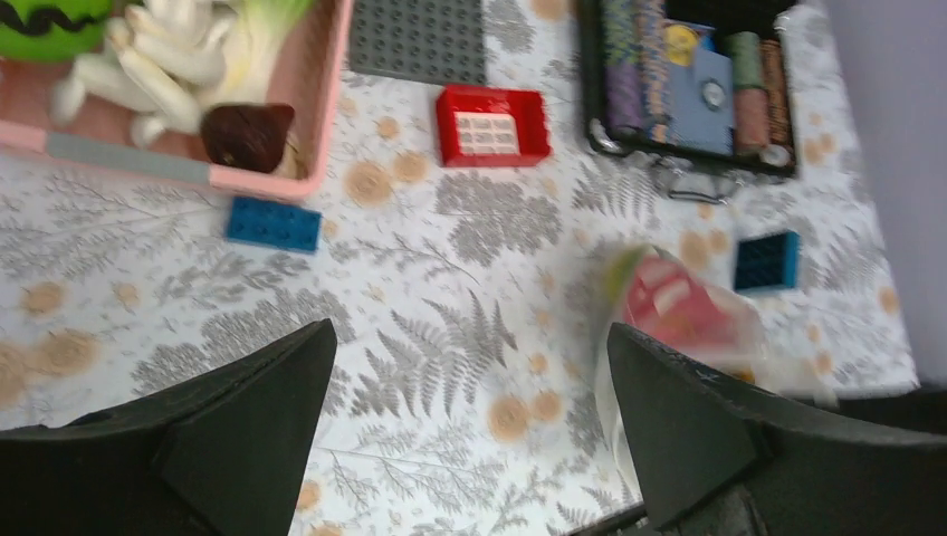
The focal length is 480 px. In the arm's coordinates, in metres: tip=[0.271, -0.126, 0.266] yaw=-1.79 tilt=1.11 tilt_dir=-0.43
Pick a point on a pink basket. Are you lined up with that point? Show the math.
Pink basket: at (89, 144)
Going straight down, the gripper lands at: (346, 352)
Gap right in the image ≈ -0.158 m
Gap up in the image ≈ 0.109 m
Image right, in the arm's axes = (cos(yaw), sin(yaw)) = (cos(-1.79), sin(-1.79)) = (-0.217, -0.976)
Image up, in the arm's axes = (-sin(yaw), cos(yaw)) = (0.976, -0.217)
Move = gap right × image right + gap up × image up = -0.158 × (-0.217, -0.976) + 0.109 × (0.976, -0.217) = (0.141, 0.131) m
New position = tip + move = (0.271, -0.126) + (0.141, 0.131) = (0.412, 0.005) m
Length of the move = √(0.141² + 0.131²) = 0.192 m
Lined up (within 0.02 m)? 0.192 ≥ 0.02, so no
